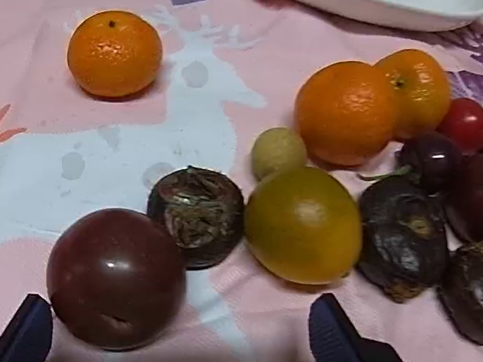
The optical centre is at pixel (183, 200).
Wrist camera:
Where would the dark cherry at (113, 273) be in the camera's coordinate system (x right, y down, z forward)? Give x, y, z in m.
(-0.017, 0.021, 0.111)
